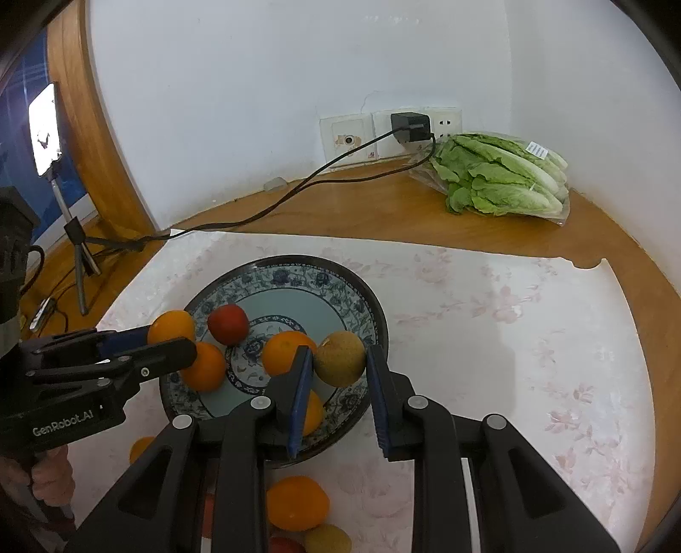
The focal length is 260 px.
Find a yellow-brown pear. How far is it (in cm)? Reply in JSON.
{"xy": [340, 357], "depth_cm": 11.4}
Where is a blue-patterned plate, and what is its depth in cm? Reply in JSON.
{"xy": [340, 285], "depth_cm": 20.6}
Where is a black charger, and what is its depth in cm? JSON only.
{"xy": [410, 127], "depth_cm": 31.5}
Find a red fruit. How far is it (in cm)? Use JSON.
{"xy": [227, 323], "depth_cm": 17.4}
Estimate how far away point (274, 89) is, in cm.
30.3
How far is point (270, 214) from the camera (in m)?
0.34
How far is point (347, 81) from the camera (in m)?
0.32
